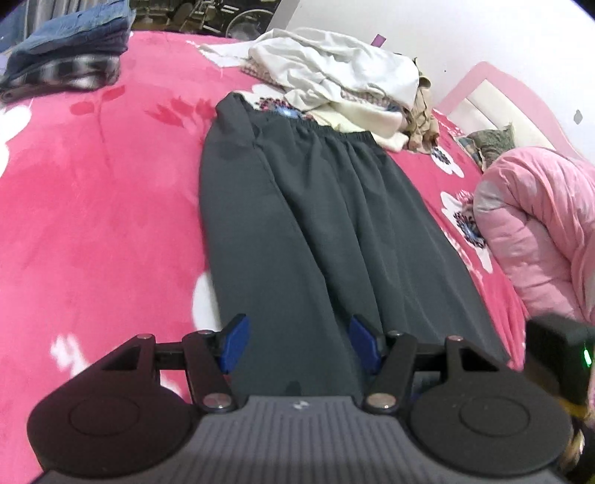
**I'm trying to figure out how much farther back the rolled pink quilt seen at (539, 231) is than the pink floral blanket seen at (93, 223). Any idea, in mm? Format: JSON**
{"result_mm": 278}

**Pick the nearer of the surface at (171, 384) and the surface at (260, 348). Format: JSON**
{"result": "surface at (171, 384)"}

**Estimate the camera's range to the surface at (111, 262). Report lengths in mm. Format: JSON**
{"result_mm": 196}

**how far behind the surface at (146, 380), depth-wise, is the surface at (364, 108), in mm? Format: JSON**
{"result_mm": 467}

**Can you tell how far the surface at (79, 352) is from the camera, in mm? Format: JSON**
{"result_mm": 146}

**Give me the direct distance from the rolled pink quilt seen at (539, 231) to the surface at (337, 362). Report lengths in mm. Format: JSON**
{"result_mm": 617}

**Next, the distance between the pink floral blanket seen at (93, 223) and the surface at (171, 384). Report lengths in mm. Format: JSON**
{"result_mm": 163}

**Guess how far the surface at (337, 362) is from the lens. Report lengths in mm. Format: JSON**
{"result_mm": 218}

